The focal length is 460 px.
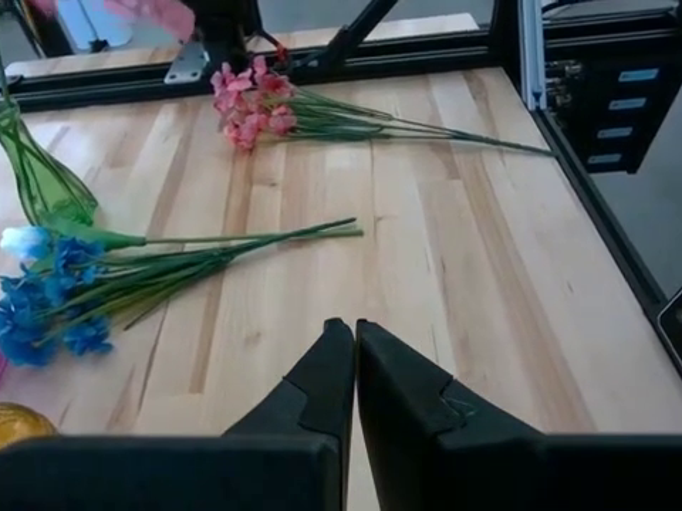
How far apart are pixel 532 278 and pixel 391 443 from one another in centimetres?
32.8

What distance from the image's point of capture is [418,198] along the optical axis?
1.455 ft

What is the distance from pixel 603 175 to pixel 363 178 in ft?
1.464

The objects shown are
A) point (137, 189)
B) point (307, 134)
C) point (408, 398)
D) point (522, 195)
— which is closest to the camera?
point (408, 398)

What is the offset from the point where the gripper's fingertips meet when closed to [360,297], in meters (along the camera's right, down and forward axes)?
(0.011, 0.013, 0.258)

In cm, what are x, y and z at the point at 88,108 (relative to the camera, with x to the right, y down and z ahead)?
(-35.0, -20.4, 61.4)

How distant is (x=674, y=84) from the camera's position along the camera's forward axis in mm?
614

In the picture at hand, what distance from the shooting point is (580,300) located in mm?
354

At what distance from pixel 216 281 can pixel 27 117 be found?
45.4cm

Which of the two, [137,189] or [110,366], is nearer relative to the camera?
[110,366]

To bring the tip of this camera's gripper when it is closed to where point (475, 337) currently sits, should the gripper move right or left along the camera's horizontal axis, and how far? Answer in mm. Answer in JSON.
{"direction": "right", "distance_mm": 93}

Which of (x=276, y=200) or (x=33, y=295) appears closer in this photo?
(x=33, y=295)

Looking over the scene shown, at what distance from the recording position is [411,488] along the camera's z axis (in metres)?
0.066

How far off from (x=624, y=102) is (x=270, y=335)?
577mm

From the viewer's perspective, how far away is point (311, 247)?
1.339 ft

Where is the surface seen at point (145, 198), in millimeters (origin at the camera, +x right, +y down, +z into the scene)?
(-206, -61, 472)

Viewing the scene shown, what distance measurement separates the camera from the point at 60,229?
0.404m

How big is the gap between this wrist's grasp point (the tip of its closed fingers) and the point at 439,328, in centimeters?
24.7

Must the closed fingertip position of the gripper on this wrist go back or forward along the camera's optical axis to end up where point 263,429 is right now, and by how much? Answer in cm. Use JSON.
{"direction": "back", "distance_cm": 5.1}

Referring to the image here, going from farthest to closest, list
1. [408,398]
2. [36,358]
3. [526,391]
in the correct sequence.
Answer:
[36,358]
[526,391]
[408,398]

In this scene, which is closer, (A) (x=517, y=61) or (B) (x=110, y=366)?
(B) (x=110, y=366)

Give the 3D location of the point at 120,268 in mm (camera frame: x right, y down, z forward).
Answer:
(-188, 12, 379)

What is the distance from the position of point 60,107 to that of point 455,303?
0.600 meters

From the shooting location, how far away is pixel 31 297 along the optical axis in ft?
1.148

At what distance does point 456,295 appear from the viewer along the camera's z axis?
364 mm

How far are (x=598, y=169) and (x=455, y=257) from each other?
1.462 feet

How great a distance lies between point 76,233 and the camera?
400 mm
